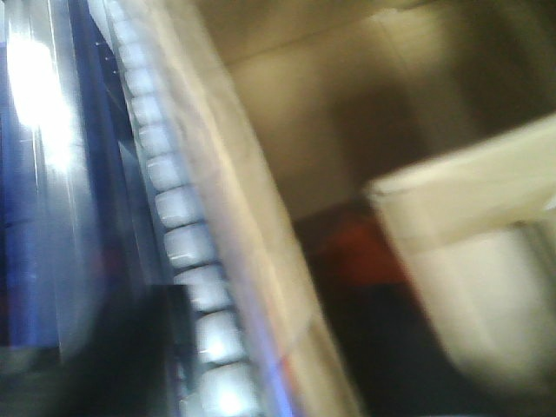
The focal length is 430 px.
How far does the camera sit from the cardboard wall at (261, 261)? 14 centimeters
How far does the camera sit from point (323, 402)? 12 centimeters
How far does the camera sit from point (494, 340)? 29 centimeters
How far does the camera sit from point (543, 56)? 37 centimeters
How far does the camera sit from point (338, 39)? 38 centimeters
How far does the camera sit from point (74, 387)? 8 centimeters
